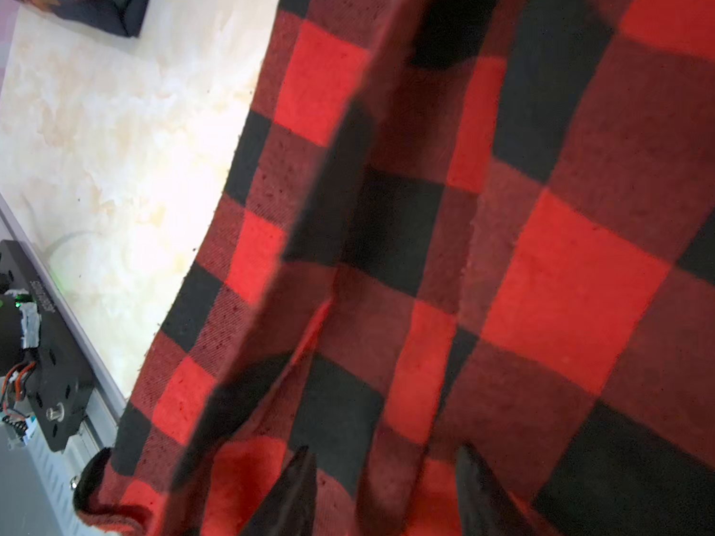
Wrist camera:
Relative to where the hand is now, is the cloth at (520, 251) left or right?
right
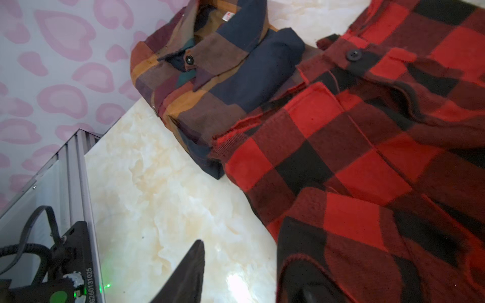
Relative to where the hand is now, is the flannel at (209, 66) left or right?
left
